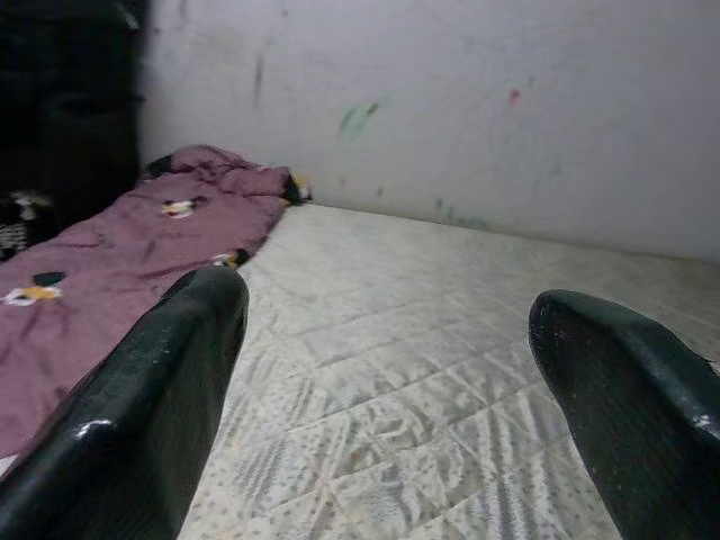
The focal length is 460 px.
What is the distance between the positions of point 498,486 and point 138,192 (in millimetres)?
1178

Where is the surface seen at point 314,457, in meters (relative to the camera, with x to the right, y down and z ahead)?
(-0.062, 0.239, 0.581)

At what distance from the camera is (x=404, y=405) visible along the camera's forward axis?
0.681 m

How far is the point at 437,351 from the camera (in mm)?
813

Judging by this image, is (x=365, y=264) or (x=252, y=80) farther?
(x=252, y=80)

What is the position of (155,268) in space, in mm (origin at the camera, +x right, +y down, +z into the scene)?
(-419, -4, 921)

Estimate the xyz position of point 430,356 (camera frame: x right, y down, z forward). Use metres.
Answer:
(0.117, 0.150, 0.798)

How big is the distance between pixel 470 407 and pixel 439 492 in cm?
16.7

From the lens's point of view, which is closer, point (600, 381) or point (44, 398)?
point (600, 381)

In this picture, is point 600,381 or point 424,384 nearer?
point 600,381

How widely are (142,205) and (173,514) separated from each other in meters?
1.273

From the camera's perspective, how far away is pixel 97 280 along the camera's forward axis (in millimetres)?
849

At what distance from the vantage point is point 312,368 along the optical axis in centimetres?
73.8

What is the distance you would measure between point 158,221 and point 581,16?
1199 millimetres

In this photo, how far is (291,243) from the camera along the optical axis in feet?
3.861

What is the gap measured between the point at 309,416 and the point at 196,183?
0.943 m

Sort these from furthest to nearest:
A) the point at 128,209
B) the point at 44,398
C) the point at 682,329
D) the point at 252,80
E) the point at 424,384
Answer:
the point at 252,80 → the point at 128,209 → the point at 682,329 → the point at 424,384 → the point at 44,398

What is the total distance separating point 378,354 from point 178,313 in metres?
0.727

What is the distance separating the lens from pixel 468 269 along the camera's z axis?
3.746 ft

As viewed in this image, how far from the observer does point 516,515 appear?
53.3cm

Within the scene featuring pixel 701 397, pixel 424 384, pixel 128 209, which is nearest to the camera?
pixel 701 397

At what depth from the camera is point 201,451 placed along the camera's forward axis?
80mm

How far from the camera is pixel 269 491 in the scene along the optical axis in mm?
532
